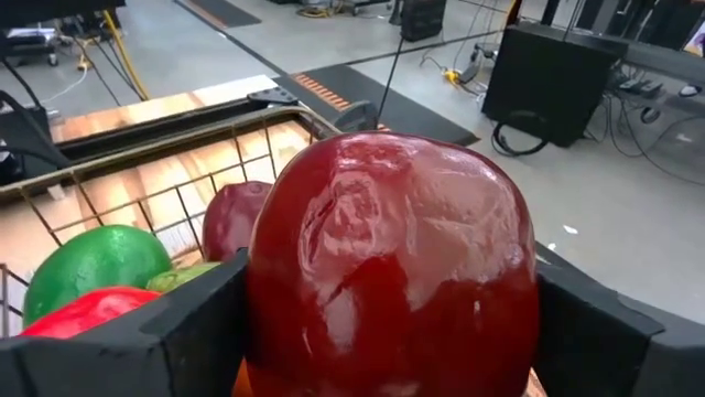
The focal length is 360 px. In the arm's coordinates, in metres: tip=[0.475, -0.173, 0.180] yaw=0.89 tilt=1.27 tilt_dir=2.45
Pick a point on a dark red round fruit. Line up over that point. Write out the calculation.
Dark red round fruit: at (391, 259)
Going straight down, the gripper lands at: (384, 261)
Error right in the image ~ -0.004 m
Error up in the image ~ -0.027 m
Image right, in the arm's axes = (cos(yaw), sin(yaw)) = (cos(0.89), sin(0.89)) = (0.629, 0.777)
Image up, in the arm's axes = (-sin(yaw), cos(yaw)) = (-0.777, 0.629)
Move = error right * image right + error up * image up = -0.004 * (0.629, 0.777) + (-0.027) * (-0.777, 0.629) = (0.018, -0.020) m
Goal = tip + move = (0.475, -0.173) + (0.018, -0.020) = (0.493, -0.193) m
Length of the move = sqrt(0.018**2 + (-0.020)**2) = 0.027 m
Already lined up (within 0.02 m)? 0.027 >= 0.02, so no
